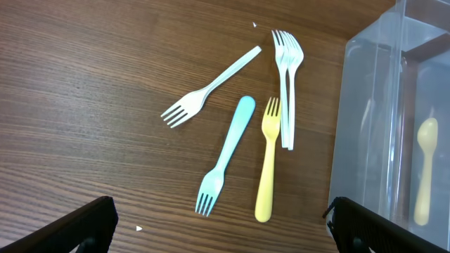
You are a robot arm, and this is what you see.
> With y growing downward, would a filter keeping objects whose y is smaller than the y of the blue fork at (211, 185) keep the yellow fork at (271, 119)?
yes
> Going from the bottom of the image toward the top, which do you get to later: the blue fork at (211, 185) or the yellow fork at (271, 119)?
the yellow fork
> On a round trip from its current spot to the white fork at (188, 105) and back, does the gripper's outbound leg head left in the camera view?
yes
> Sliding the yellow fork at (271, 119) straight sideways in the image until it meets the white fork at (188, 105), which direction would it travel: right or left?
left
